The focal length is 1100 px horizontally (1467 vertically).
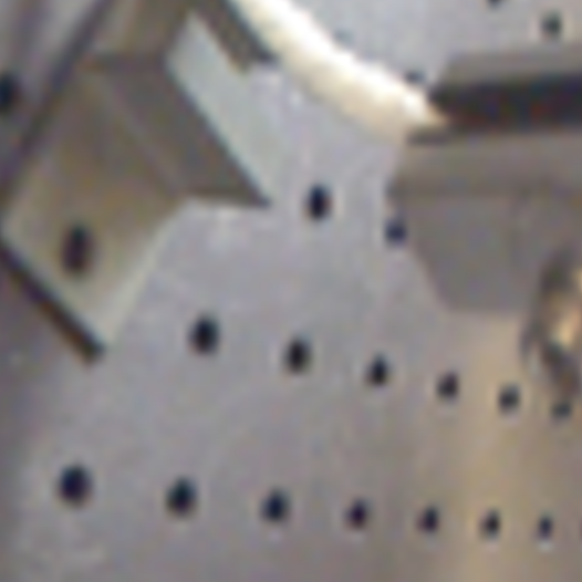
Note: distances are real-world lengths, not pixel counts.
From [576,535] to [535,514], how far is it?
2.3cm

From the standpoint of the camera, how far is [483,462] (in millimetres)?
273

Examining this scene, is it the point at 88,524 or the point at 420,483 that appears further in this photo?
the point at 420,483

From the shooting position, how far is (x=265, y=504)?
242mm

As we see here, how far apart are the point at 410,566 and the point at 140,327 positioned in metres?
0.09

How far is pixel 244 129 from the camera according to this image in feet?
0.59

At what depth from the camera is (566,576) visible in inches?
11.96

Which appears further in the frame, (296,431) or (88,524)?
(296,431)

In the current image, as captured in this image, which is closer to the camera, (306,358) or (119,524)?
(119,524)

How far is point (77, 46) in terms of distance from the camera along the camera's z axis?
7.44 inches

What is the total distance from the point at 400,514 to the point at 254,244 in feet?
0.22

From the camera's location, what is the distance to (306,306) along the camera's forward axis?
0.752ft

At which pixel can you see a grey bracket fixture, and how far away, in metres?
[119, 171], 0.193 metres

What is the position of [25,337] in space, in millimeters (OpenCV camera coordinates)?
(-46, 6, 187)

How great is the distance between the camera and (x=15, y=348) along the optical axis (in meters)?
0.19

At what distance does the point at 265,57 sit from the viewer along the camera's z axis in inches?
7.93

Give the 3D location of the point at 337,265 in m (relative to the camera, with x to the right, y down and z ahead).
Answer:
(0.010, -0.004, 0.234)

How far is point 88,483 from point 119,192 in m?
0.04
